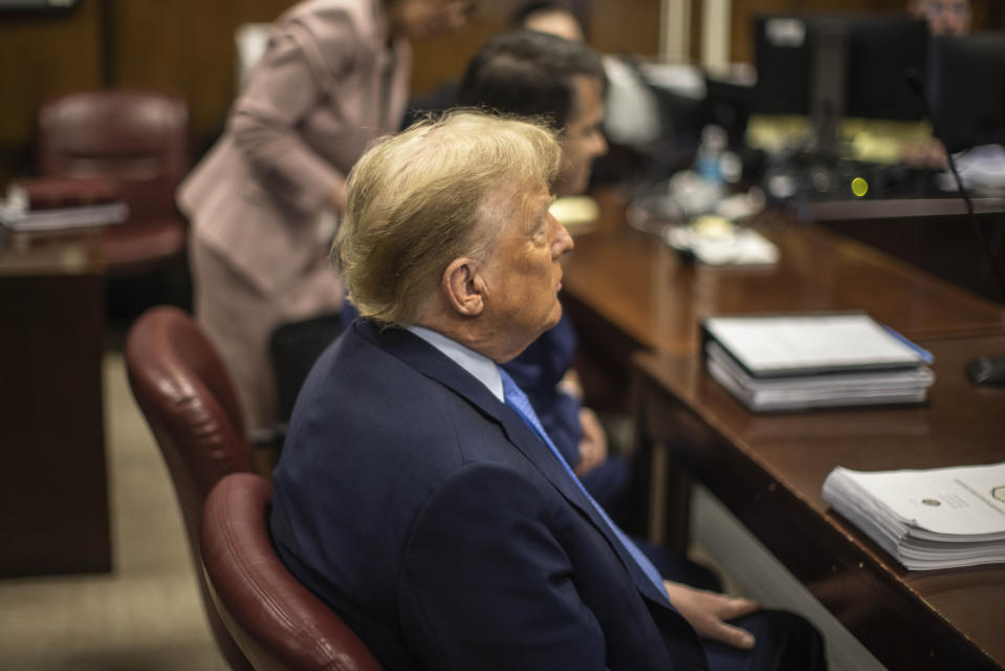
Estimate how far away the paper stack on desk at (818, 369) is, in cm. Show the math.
Endpoints: (703, 364), (933, 358)
Real size ≈ 36.4 cm
Size in pixels = √((933 − 703)² + (364 − 358)²) = 230 px
Focal length ≈ 1110 px
Depth = focal length × real size / size in pixels = 1110 × 36.4 / 230 = 175.7 cm
